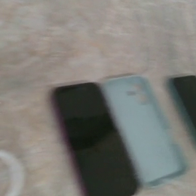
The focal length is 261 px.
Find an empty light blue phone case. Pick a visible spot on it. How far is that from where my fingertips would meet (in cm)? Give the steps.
Where the fingertips would meet: at (95, 184), depth ≈ 9.6 cm
Empty light blue phone case: at (143, 129), depth ≈ 34.7 cm
Ahead = object depth - fingertip depth = 34.7 - 9.6 = 25.1 cm
Right of the fingertips ≈ 6.6 cm
Down from the fingertips ≈ 1.4 cm
Distance = sqrt(ahead^2 + right^2 + down^2) = sqrt(25.1^2 + 6.6^2 + 1.4^2) = 26.0 cm
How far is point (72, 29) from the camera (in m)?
0.390
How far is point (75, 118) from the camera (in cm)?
30.7
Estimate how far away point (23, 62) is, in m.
0.328
